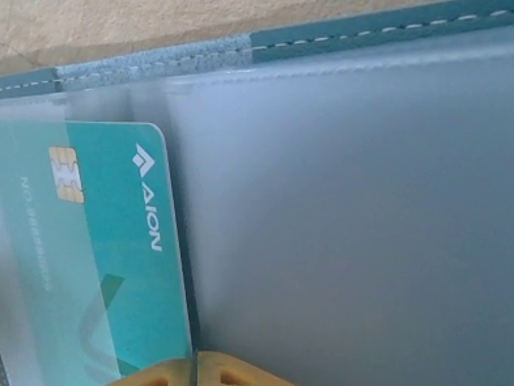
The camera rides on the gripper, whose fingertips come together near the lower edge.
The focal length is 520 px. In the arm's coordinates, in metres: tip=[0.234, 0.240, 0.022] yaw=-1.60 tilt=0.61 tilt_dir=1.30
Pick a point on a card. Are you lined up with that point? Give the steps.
Card: at (106, 263)
Where the gripper would land if it went straight down: (225, 353)
Error right in the picture ≈ -0.025 m
Error up in the picture ≈ 0.015 m
Picture right, in the arm's axes = (cos(yaw), sin(yaw)) = (cos(-1.60), sin(-1.60)) = (-0.029, -1.000)
Picture up, in the arm's axes = (-sin(yaw), cos(yaw)) = (1.000, -0.029)
Move = error right * picture right + error up * picture up = -0.025 * (-0.029, -1.000) + 0.015 * (1.000, -0.029) = (0.016, 0.025) m
Target = tip + move = (0.234, 0.240) + (0.016, 0.025) = (0.250, 0.265) m
Distance to move = sqrt(0.016^2 + 0.025^2) = 0.030 m
Lined up (within 0.02 m)? 0.030 >= 0.02, so no
